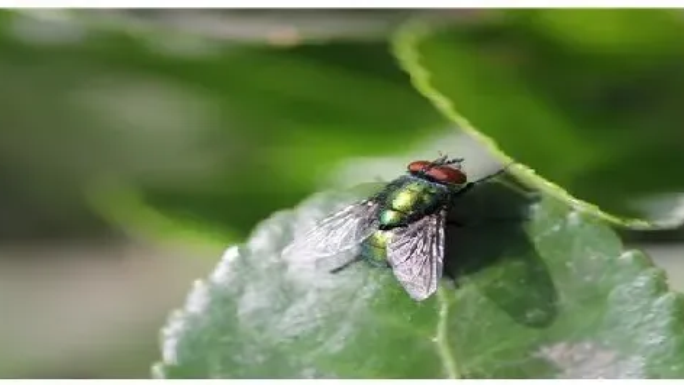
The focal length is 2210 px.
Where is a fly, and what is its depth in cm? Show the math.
Pixel: (393, 227)
Endpoints: (283, 254), (503, 170)
Apparent size = √((503 - 283)² + (254 - 170)²) = 235 px
Real size ≈ 1.4 cm
Distance = focal length × real size / apparent size = 2210 × 1.4 / 235 = 13.2 cm
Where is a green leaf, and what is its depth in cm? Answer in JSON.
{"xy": [458, 330], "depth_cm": 13.1}
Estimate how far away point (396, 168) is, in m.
0.135
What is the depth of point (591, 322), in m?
0.131
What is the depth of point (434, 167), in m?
0.134
